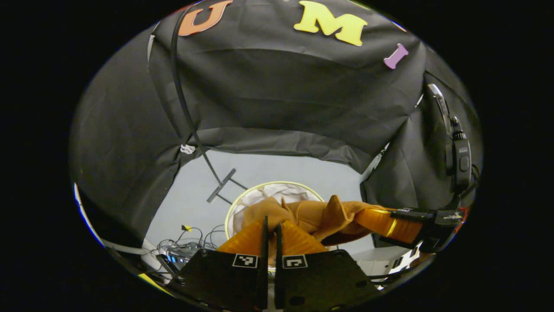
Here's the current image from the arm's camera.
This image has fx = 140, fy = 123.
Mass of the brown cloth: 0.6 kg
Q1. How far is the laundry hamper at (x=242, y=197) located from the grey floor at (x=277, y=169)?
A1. 48.9 cm

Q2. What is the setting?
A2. It is a small area with a light grey floor, enclosed by black fabric walls with colourful letters on them.

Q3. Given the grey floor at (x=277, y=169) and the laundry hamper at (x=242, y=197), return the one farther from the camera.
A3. The grey floor

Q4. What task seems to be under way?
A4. Moving brown cloth into or out of a container

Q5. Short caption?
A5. Gripper holding brown cloth over a round container

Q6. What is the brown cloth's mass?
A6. The brown cloth's mass is 0.6 kg.

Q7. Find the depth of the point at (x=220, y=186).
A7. 77.8 cm

